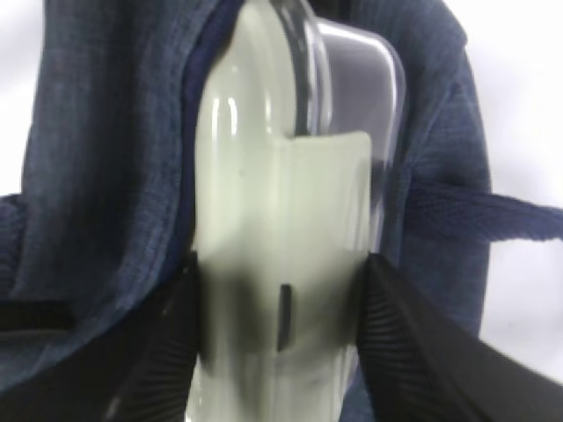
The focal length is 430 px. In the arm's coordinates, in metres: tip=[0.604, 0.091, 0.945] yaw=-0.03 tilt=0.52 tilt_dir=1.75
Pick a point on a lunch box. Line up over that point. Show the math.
Lunch box: pixel (282, 229)
Spot straight below the gripper: (279, 285)
Gap right in the picture ≈ 0.004 m
Gap up in the picture ≈ 0.016 m
Picture right, in the arm's axes = (cos(yaw), sin(yaw)) = (cos(-0.03), sin(-0.03)) = (1.000, -0.030)
Picture up, in the arm's axes = (-sin(yaw), cos(yaw)) = (0.030, 1.000)
Move = gap right × picture right + gap up × picture up = 0.004 × (1.000, -0.030) + 0.016 × (0.030, 1.000) = (0.004, 0.016) m
Goal = tip + move = (0.604, 0.091) + (0.004, 0.016) = (0.608, 0.107) m
Distance to move = √(0.004² + 0.016²) = 0.016 m
Lined up before moving (within 0.02 m)? 0.016 < 0.02, so yes
